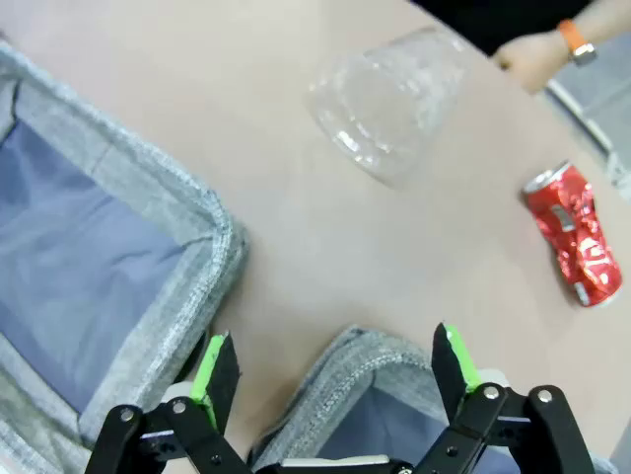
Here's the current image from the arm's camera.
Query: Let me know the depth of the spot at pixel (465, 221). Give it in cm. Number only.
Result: 27.1
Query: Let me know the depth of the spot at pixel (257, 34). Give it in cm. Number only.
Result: 27.1
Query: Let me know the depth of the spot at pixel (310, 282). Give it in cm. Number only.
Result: 25.2
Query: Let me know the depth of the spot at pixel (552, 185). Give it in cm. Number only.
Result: 23.7
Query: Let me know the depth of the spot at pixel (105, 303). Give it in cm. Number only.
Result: 22.6
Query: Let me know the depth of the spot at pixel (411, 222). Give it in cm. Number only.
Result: 26.6
